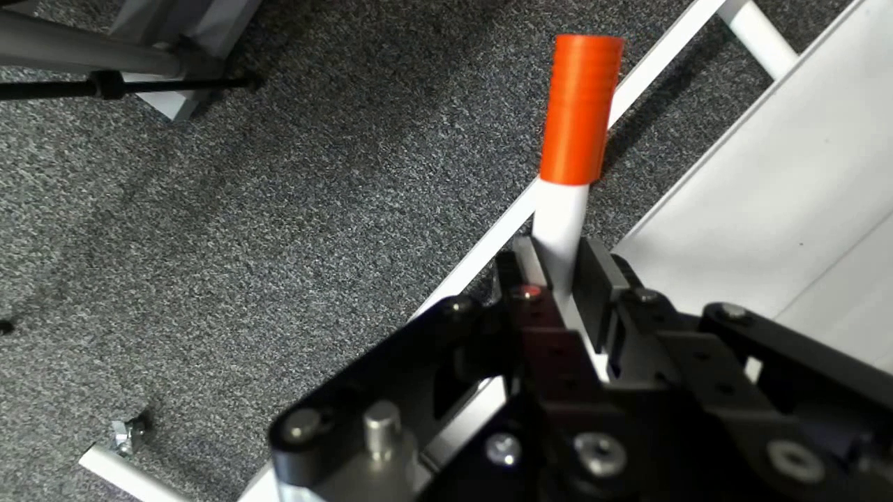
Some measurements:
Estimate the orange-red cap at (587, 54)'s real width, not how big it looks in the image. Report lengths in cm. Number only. 1.9
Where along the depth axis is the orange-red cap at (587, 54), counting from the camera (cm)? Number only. 14.2
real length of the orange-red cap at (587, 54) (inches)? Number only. 1.8
